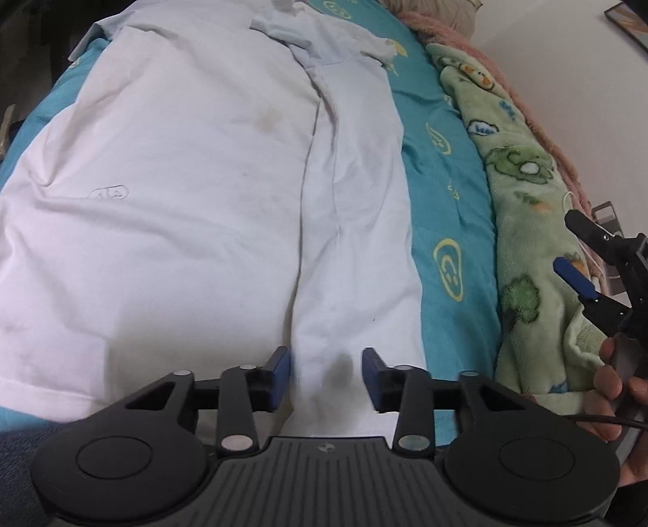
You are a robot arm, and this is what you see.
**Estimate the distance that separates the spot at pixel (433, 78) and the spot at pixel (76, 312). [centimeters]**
83.9 centimeters.

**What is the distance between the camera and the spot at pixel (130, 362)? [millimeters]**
143 millimeters.

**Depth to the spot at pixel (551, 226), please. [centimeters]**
39.4 centimeters.

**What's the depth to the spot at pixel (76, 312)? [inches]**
5.2 inches.

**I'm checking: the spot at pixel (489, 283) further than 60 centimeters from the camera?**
No.

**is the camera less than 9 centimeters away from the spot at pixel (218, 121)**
No.

